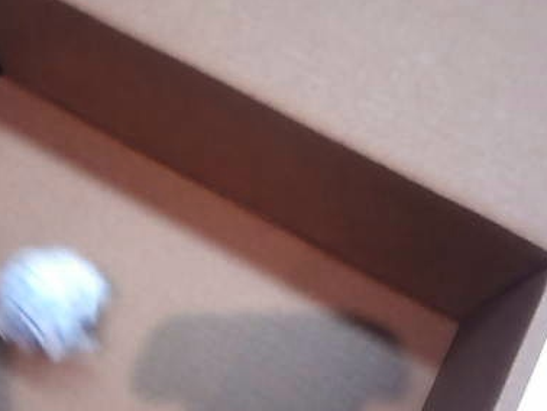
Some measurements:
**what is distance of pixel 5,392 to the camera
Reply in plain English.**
Pixel 5,392 sits about 20.0 cm away.

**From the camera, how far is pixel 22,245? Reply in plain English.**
That's 22.1 cm.

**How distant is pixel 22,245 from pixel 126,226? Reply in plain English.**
Just about 3.6 cm.

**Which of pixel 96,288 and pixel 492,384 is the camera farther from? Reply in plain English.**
Pixel 96,288 lies farther out.

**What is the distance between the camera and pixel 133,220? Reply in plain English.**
I'd say 22.8 cm.

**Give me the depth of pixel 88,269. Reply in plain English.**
It's about 20.3 cm away.

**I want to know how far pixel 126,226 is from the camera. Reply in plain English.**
22.7 cm.

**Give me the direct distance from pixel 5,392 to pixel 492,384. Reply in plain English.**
Straight line: 14.4 cm.

